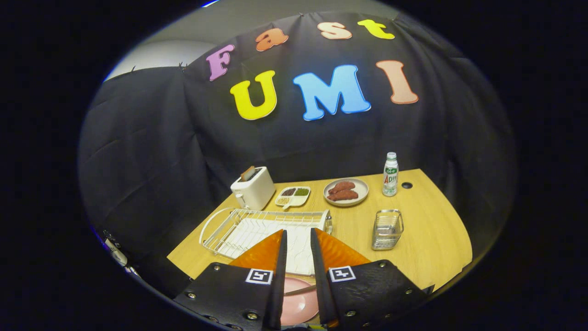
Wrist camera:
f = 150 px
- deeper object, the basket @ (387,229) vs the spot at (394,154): spot at (394,154)
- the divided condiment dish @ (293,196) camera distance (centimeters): 71.1
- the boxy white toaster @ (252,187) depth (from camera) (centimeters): 62.6
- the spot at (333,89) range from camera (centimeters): 62.7
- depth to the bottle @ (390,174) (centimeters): 48.5
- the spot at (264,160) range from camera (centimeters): 88.4
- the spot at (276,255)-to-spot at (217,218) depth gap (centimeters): 58.5
